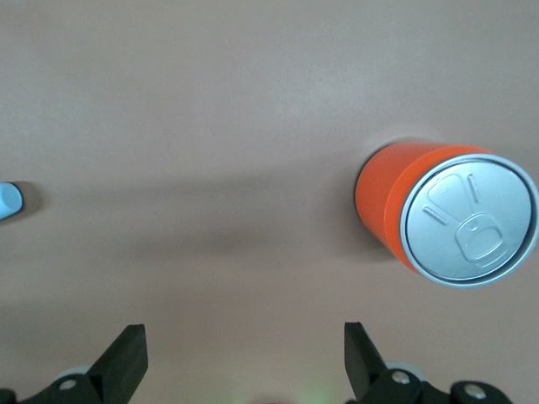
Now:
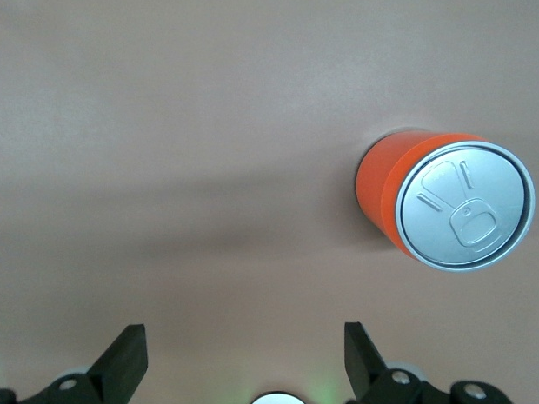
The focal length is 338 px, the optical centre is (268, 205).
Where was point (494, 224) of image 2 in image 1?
[500, 239]
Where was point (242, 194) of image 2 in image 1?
[239, 200]
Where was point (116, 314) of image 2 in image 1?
[102, 322]
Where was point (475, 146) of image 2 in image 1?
[483, 159]
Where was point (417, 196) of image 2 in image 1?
[423, 209]
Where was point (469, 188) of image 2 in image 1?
[476, 202]
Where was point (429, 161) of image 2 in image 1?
[435, 173]
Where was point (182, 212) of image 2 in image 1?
[175, 218]
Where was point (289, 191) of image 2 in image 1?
[286, 199]
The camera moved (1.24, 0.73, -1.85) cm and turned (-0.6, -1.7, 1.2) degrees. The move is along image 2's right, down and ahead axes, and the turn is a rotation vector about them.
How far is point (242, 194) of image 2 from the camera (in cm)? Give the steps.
Same point in image 1: (239, 200)
Lens distortion: small
Corrected for the turn = (239, 200) rotated by (0.6, 1.7, -1.2) degrees = (249, 197)
Disparity in x = 249 - 242 = 7 px, too small to triangulate
Depth: about 62.6 cm
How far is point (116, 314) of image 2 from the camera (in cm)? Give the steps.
Same point in image 1: (102, 322)
Lens distortion: small
Corrected for the turn = (102, 322) rotated by (0.6, 1.7, -1.2) degrees = (117, 320)
Disparity in y = 320 - 314 = 6 px, too small to triangulate
Depth: about 70.2 cm
